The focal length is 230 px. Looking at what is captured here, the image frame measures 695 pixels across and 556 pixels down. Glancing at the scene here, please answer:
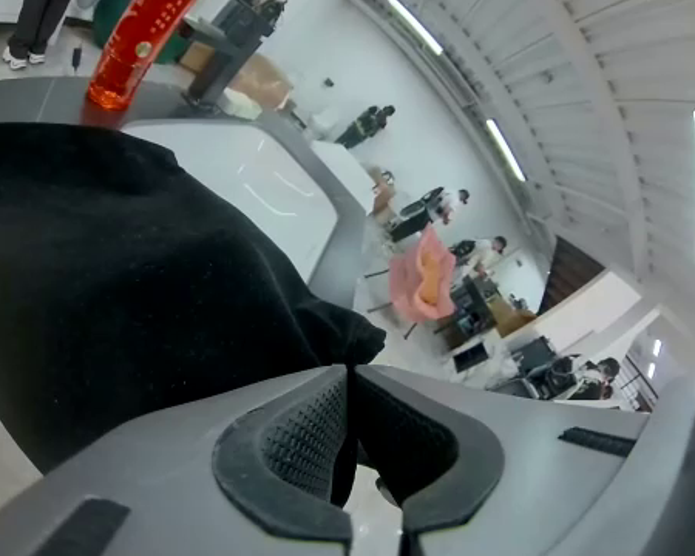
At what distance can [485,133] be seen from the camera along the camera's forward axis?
346.2 cm

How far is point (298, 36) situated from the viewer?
299.4 centimetres

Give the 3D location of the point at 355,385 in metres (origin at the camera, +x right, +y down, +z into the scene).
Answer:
(0.004, 0.048, 0.102)

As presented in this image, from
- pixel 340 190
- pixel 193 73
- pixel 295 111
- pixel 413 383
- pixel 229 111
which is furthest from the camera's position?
pixel 295 111

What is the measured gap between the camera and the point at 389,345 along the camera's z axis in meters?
2.111

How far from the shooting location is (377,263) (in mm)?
3034

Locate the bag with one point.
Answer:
[108,277]

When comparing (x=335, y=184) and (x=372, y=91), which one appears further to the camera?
(x=372, y=91)

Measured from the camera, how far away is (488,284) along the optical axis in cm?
345.8

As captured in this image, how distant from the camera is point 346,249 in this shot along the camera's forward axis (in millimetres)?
472

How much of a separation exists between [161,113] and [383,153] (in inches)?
172.28

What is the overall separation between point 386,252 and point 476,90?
313.6 centimetres

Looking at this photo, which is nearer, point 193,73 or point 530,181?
point 193,73

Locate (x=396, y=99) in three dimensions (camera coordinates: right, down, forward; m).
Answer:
(0.904, -3.243, 3.511)

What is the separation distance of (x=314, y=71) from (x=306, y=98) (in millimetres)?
536

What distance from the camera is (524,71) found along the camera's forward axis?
174.4 cm

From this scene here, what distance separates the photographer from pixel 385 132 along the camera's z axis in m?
3.779

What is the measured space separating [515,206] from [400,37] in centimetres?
387.1
